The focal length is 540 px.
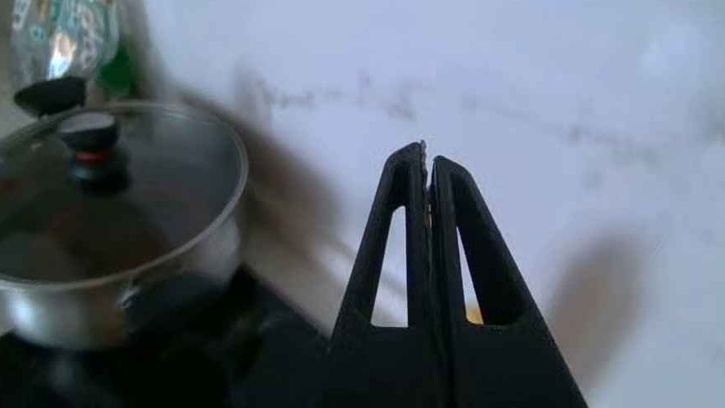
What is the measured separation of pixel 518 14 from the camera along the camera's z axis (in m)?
0.32

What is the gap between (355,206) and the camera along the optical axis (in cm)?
52.6

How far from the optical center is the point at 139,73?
0.69 metres

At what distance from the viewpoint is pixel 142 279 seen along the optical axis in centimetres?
42.8

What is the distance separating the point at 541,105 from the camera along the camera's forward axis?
342 millimetres

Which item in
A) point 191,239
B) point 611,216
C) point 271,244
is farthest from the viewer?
point 271,244

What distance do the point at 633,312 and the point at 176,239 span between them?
35.7cm

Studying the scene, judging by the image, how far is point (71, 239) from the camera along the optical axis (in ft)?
1.47

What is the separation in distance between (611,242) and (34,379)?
476 millimetres

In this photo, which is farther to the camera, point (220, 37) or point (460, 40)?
point (220, 37)

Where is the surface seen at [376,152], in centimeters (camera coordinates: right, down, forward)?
(1.3, -4.6, 47.4)

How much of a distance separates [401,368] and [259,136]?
1.685 feet

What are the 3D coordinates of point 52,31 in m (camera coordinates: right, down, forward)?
(-0.363, -0.203, 0.631)

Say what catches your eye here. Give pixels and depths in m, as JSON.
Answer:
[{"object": "steel pot", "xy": [95, 214], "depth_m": 0.466}]

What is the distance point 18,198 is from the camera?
475 mm

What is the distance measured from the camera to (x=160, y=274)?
17.19 inches

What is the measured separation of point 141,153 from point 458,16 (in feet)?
1.12
